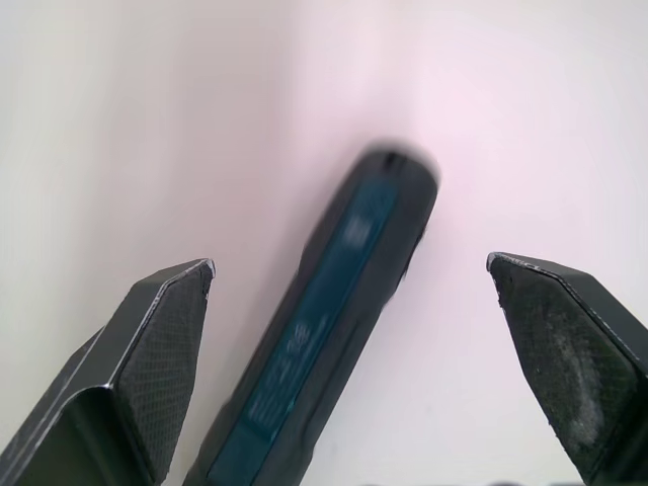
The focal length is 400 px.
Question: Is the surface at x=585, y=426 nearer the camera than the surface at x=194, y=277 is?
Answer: Yes

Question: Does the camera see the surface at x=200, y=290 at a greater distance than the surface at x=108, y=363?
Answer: Yes

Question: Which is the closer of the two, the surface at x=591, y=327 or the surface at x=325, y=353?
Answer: The surface at x=591, y=327

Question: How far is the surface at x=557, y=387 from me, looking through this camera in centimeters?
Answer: 7.5 cm

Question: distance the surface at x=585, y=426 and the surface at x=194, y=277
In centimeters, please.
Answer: 8.2 cm

